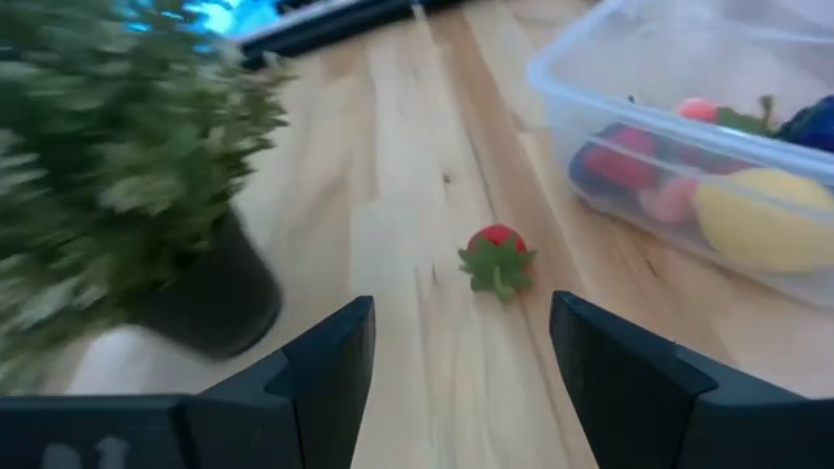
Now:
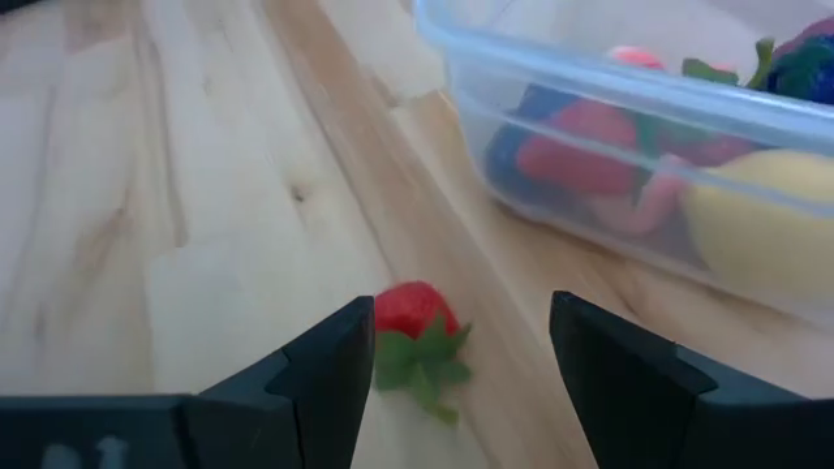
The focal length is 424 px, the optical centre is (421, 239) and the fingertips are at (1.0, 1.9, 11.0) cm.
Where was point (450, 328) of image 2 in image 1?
[520, 248]
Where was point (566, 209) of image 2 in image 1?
[622, 201]
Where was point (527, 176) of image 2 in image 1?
[592, 173]
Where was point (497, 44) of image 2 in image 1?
[579, 93]
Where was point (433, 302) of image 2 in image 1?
[513, 234]
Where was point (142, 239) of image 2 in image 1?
[350, 195]
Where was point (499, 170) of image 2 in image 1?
[578, 172]
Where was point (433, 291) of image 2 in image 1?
[515, 233]
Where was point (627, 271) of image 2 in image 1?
[659, 250]
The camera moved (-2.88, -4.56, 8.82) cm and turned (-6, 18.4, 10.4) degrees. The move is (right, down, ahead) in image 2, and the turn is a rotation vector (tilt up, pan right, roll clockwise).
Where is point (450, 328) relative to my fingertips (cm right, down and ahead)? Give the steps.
Match in image 1: (520, 248)
Lens distortion: small
With the camera's turn undone = (520, 248) rotated by (6, -18.4, -10.4) degrees = (379, 198)
Shift in y = 198 - 328 = -130 px
Pixels from centre = 198 - 239 = -41 px
Depth = (focal length * move down - pixels from centre * move ahead) / shift = (424 * (-4.56) - (-41) * 8.82) / (-130) = (-1933.44 - (-361.62)) / (-130) = -1571.82 / (-130) = 12.1 cm
Right of the camera = (x - centre x) * depth / focal length = (450 - 421) * 12.1 / 424 = 0.8 cm
Down from the camera = (y - centre y) * depth / focal length = (328 - 239) * 12.1 / 424 = 2.5 cm
From the fingertips = (right, down, depth) - fingertips = (0.8, 2.5, 12.1) - (1.0, 1.9, 11.0) = (-0.2, 0.6, 1.1) cm
Between the fingers? maybe
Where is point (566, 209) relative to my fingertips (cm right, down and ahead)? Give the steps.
Match in image 1: (622, 201)
Lens distortion: small
With the camera's turn undone = (622, 201) rotated by (6, -18.4, -10.4) degrees = (462, 139)
Shift in x = 462 - 566 = -104 px
Pixels from centre = 462 - 421 = 41 px
Depth = (focal length * move right - pixels from centre * move ahead) / shift = (424 * (-2.88) - 41 * 8.82) / (-104) = (-1221.12 - 361.62) / (-104) = -1582.74 / (-104) = 15.2 cm
Right of the camera = (x - centre x) * depth / focal length = (566 - 421) * 15.2 / 424 = 5.2 cm
Down from the camera = (y - centre y) * depth / focal length = (209 - 239) * 15.2 / 424 = -1.1 cm
From the fingertips = (right, down, depth) - fingertips = (5.2, -1.1, 15.2) - (1.0, 1.9, 11.0) = (4.2, -3.0, 4.2) cm
Between the fingers? no
